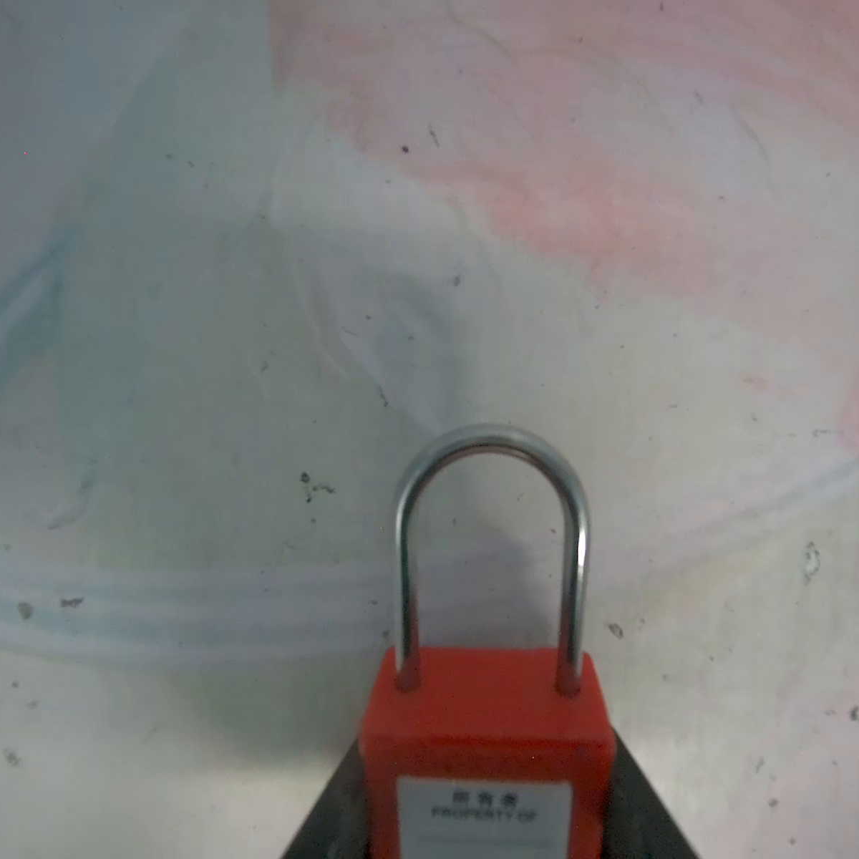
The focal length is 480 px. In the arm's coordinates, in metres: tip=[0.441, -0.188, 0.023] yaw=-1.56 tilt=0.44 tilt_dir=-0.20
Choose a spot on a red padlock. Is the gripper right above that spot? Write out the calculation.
Red padlock: pixel (487, 744)
Spot straight below the gripper: (476, 749)
Error right in the picture ≈ 0.000 m
Error up in the picture ≈ 0.012 m
Picture right, in the arm's axes = (cos(yaw), sin(yaw)) = (cos(-1.56), sin(-1.56)) = (0.011, -1.000)
Picture up, in the arm's axes = (-sin(yaw), cos(yaw)) = (1.000, 0.011)
Move = error right * picture right + error up * picture up = 0.000 * (0.011, -1.000) + 0.012 * (1.000, 0.011) = (0.012, 0.000) m
Goal = tip + move = (0.441, -0.188) + (0.012, 0.000) = (0.453, -0.188) m
Distance to move = sqrt(0.012^2 + 0.000^2) = 0.012 m
Lined up (within 0.02 m)? 0.012 < 0.02, so yes
